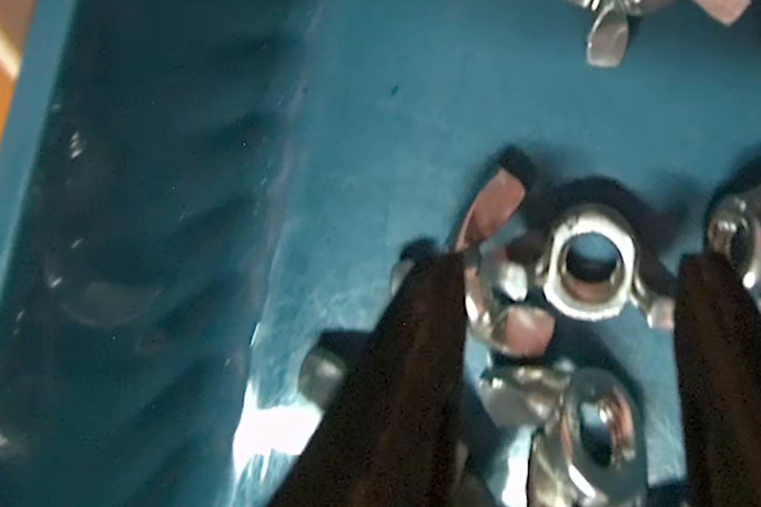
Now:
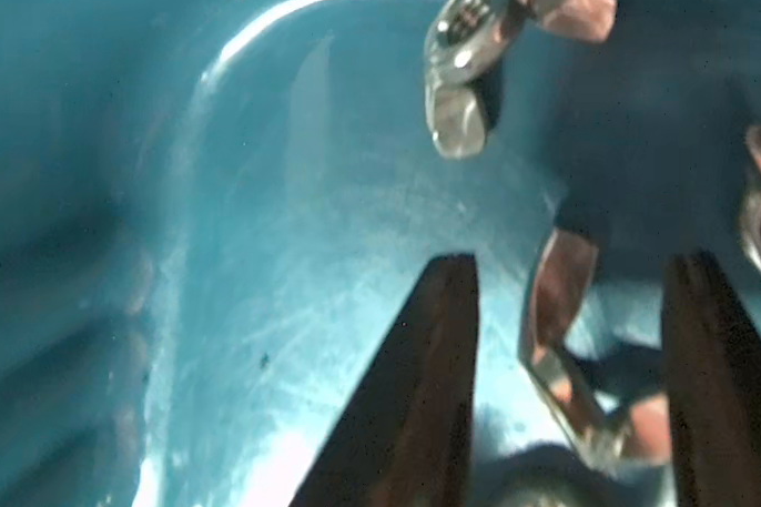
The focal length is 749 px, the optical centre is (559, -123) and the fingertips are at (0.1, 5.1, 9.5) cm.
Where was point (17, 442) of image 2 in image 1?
[231, 99]
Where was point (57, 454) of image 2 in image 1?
[245, 123]
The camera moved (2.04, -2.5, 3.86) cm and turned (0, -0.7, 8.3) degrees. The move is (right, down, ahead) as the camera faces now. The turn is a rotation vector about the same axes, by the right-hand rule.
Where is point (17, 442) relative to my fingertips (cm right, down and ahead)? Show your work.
In image 1: (231, 99)
Lens distortion: small
Corrected for the turn = (231, 99) rotated by (0, 0.7, -8.3) degrees = (277, 142)
Shift in y = 142 − 442 = -300 px
Pixels from centre = 142 − (-123) = 265 px
Depth = (focal length × move down − pixels from centre × move ahead) ÷ shift = (749 × (-2.5) − 265 × 3.86) ÷ (-300) = (-1872.5 − 1022.9) ÷ (-300) = -2895.4 ÷ (-300) = 9.7 cm
Right of the camera ≈ -7.1 cm
Down from the camera ≈ 6.8 cm
From the fingertips = (right, down, depth) − fingertips = (-7.1, 6.8, 9.7) − (0.1, 5.1, 9.5) = (-7.2, 1.7, 0.2) cm
Between the fingers? no
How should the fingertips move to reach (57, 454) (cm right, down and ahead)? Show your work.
In image 1: (245, 123)
Lens distortion: small
Corrected for the turn = (245, 123) rotated by (0, 0.7, -8.3) degrees = (294, 164)
Shift in y = 164 − 454 = -290 px
Pixels from centre = 164 − (-123) = 287 px
Depth = (focal length × move down − pixels from centre × move ahead) ÷ shift = (749 × (-2.5) − 287 × 3.86) ÷ (-290) = (-1872.5 − 1107.82) ÷ (-290) = -2980.32 ÷ (-290) = 10.3 cm
Right of the camera ≈ -6.9 cm
Down from the camera ≈ 7.4 cm
From the fingertips = (right, down, depth) − fingertips = (-6.9, 7.4, 10.3) − (0.1, 5.1, 9.5) = (-7.0, 2.3, 0.8) cm
Between the fingers? no
